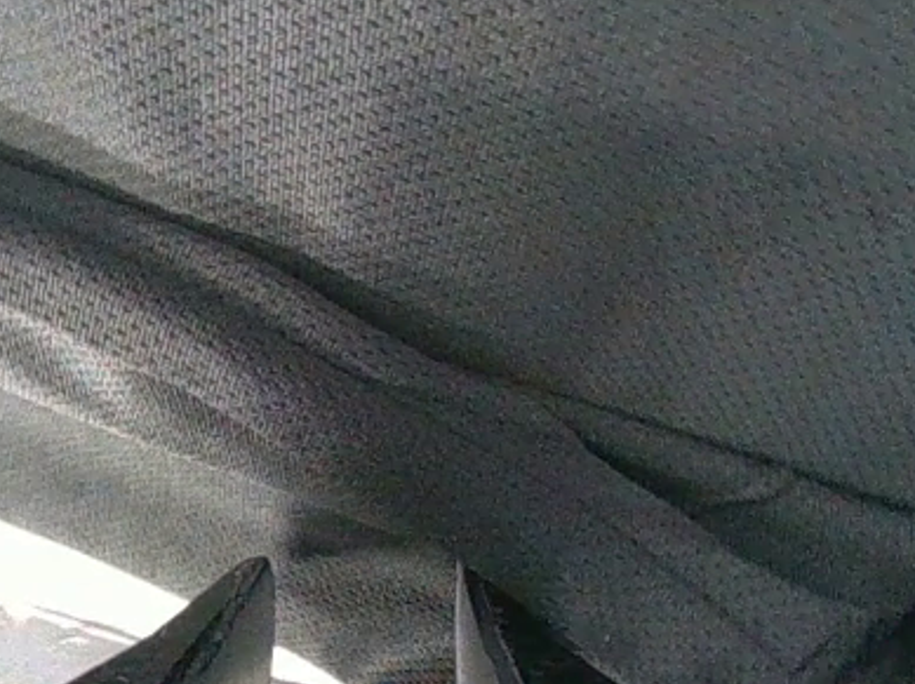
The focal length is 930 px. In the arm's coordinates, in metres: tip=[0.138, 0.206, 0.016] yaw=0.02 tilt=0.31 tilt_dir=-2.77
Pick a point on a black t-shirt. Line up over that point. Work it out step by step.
Black t-shirt: at (563, 189)
Spot straight below the gripper: (362, 580)
Gap right in the image ≈ 0.020 m
Gap up in the image ≈ 0.077 m
Image right, in the arm's axes = (cos(yaw), sin(yaw)) = (cos(0.02), sin(0.02)) = (1.000, 0.020)
Image up, in the arm's axes = (-sin(yaw), cos(yaw)) = (-0.020, 1.000)
Move = gap right · image right + gap up · image up = 0.020 · (1.000, 0.020) + 0.077 · (-0.020, 1.000) = (0.018, 0.077) m
New position = tip + move = (0.138, 0.206) + (0.018, 0.077) = (0.156, 0.283) m
Distance to move = √(0.018² + 0.077²) = 0.079 m
Lined up before moving (within 0.02 m)? 0.079 ≥ 0.02, so no
